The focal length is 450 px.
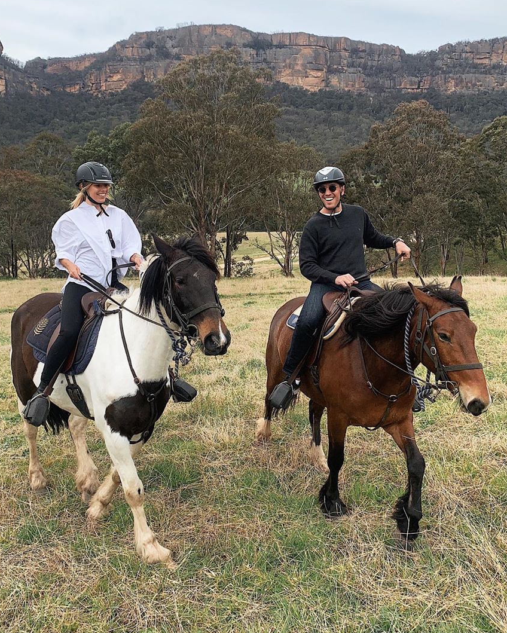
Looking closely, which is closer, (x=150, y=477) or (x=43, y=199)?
(x=150, y=477)

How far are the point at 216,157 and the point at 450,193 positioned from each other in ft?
61.2

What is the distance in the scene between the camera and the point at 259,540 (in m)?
3.86

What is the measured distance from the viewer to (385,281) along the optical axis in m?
4.20

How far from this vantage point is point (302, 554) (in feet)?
12.2

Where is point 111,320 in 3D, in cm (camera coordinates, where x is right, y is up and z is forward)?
(-127, -3, 397)

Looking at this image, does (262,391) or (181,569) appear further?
(262,391)

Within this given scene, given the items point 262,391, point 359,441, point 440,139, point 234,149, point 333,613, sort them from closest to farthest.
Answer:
point 333,613
point 359,441
point 262,391
point 234,149
point 440,139

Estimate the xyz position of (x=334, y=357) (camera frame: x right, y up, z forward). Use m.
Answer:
(0.73, -0.36, 4.19)

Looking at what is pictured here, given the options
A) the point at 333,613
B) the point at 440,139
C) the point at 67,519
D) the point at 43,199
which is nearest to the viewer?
the point at 333,613

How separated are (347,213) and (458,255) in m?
42.3

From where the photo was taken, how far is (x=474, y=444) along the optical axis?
5.22 metres

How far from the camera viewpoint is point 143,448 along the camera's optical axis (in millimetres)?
5593

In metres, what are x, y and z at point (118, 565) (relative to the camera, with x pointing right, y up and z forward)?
(-1.06, -1.93, 3.60)

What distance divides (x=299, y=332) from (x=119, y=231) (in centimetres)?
204

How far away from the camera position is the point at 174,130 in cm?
2533

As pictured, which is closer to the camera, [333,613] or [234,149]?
[333,613]

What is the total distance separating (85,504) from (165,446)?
4.18 ft

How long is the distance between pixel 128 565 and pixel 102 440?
2.52 metres

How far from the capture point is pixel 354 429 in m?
6.08

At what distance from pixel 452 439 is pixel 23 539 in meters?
4.55

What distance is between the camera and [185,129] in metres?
25.1

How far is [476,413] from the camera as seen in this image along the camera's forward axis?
316cm
